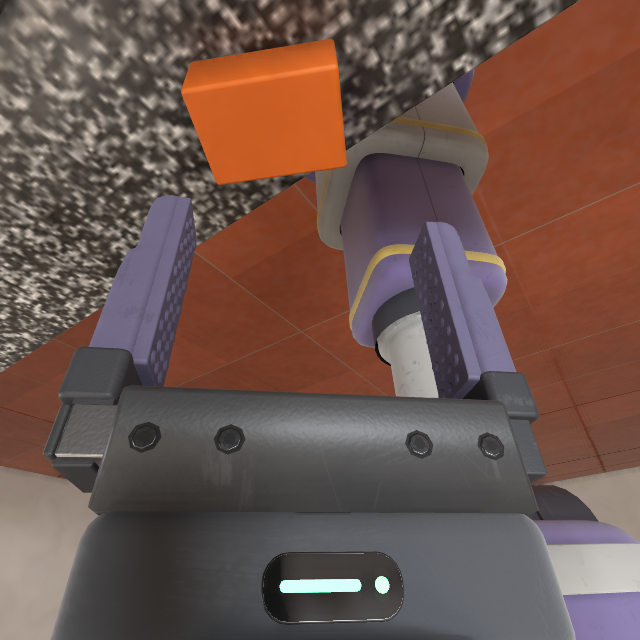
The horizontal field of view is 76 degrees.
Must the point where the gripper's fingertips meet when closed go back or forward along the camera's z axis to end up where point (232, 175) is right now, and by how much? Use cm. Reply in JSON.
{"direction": "forward", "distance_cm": 8.6}

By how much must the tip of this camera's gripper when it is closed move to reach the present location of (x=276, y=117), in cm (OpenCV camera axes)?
(-1.7, -6.6, 6.3)

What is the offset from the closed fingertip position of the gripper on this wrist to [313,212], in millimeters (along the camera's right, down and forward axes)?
(-20, -357, 1340)

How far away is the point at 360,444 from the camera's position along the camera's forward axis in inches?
2.67

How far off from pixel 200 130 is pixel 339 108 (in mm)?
66

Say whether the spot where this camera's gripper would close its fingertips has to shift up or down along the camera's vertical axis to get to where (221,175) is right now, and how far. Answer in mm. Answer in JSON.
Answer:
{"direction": "up", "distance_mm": 47}

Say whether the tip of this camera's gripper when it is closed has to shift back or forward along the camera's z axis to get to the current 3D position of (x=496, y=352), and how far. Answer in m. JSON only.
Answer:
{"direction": "back", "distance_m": 0.031}

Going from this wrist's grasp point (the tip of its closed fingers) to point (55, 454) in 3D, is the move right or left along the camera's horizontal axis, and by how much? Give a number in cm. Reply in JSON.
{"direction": "left", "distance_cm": 4.1}

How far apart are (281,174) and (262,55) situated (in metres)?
0.05

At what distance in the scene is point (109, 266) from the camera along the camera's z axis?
0.999 ft

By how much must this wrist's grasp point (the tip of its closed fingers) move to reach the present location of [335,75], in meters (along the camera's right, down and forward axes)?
(0.010, -0.078, 0.049)

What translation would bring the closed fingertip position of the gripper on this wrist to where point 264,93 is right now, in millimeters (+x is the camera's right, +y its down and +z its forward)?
(-21, -72, 54)

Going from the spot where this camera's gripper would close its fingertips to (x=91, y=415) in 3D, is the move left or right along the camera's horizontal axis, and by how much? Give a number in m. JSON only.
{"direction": "left", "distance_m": 0.037}

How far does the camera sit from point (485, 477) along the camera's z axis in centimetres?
6.7

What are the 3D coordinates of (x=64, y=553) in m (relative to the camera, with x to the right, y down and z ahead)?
(-2.265, 2.070, 3.627)

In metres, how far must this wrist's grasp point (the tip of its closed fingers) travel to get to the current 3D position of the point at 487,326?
0.06

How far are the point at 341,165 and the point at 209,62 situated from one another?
7.8cm

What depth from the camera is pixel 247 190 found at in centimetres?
25.6

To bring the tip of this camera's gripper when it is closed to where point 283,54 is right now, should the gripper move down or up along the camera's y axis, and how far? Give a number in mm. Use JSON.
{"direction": "up", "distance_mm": 93}

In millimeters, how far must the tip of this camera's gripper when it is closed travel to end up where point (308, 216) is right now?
1397
